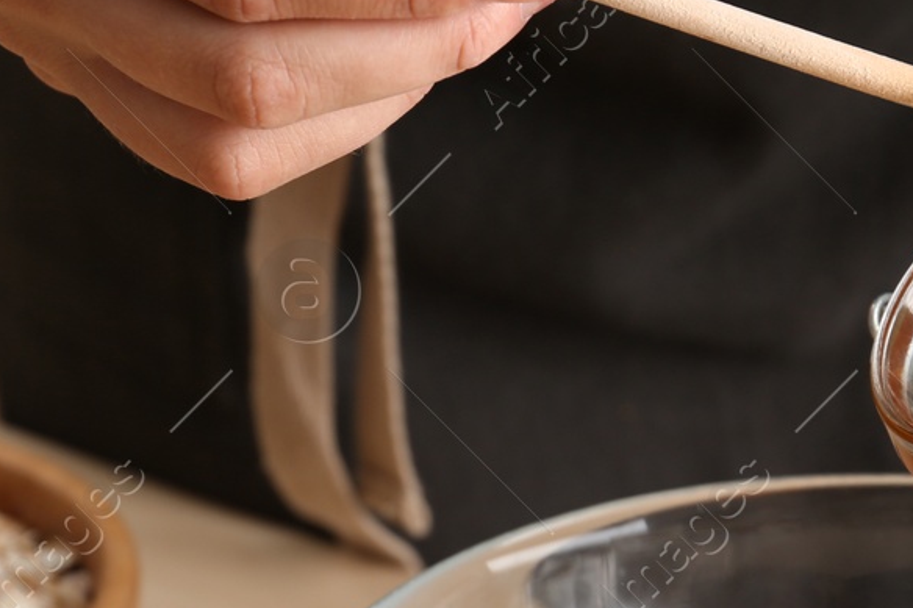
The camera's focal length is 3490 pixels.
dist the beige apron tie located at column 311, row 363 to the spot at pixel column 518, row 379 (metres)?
0.082
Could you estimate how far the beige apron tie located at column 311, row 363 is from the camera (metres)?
0.797
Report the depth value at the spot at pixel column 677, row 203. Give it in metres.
0.832
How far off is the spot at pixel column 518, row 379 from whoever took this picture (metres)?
0.865
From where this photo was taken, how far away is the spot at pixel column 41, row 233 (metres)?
0.886
